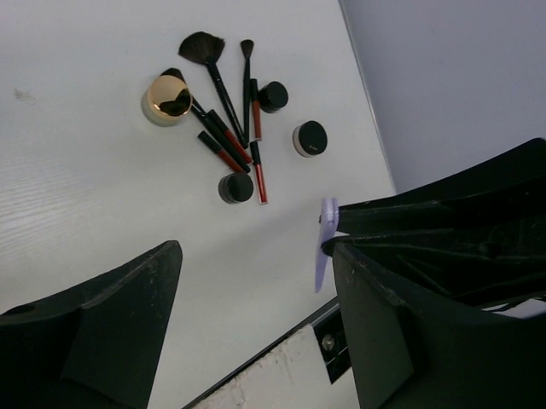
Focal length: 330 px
Q: Which half of the photo should I crop off to keep the gold-lidded jar, left or right? Return JSON.
A: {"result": "right"}
Q: Suppose the gold-lidded jar is slid to the left in the camera's view while the gripper stays still. Relative to the gripper, is the gold-lidded jar moving toward it or away from it? Return JSON.
A: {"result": "away from it"}
